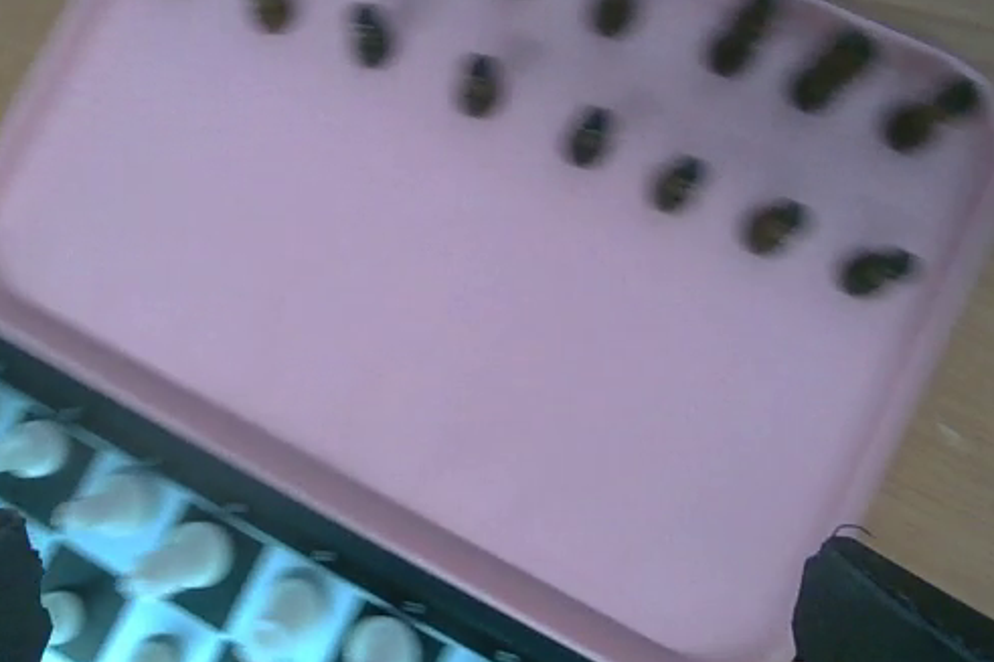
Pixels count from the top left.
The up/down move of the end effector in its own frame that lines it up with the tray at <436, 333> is 6 cm down.
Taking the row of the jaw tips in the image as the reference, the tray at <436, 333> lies above it.
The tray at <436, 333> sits 17 cm from the gripper's fingertips.
